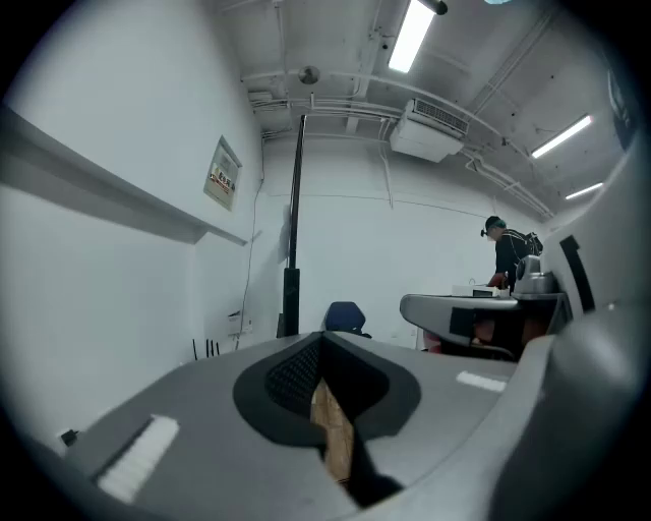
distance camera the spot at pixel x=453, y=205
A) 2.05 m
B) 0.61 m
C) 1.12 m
A)
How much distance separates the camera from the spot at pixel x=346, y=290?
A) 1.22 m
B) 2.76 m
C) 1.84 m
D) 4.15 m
C)
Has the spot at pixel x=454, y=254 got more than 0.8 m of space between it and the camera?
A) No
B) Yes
B)
